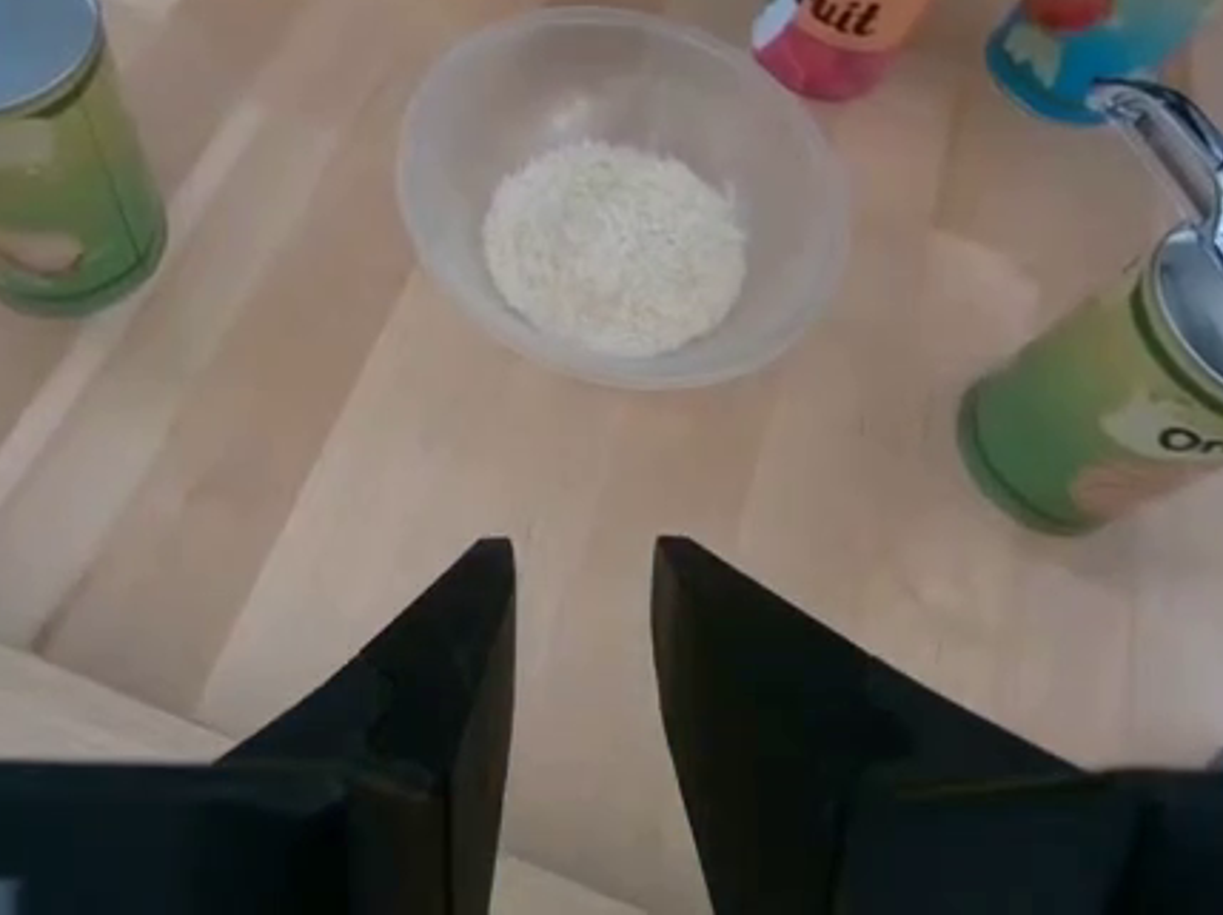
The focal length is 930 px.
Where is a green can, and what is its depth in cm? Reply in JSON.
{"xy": [1141, 397], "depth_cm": 26.4}
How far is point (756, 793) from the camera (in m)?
0.073
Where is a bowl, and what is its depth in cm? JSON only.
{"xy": [577, 72], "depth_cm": 35.3}
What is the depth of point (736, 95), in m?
0.348
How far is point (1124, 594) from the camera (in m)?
0.322
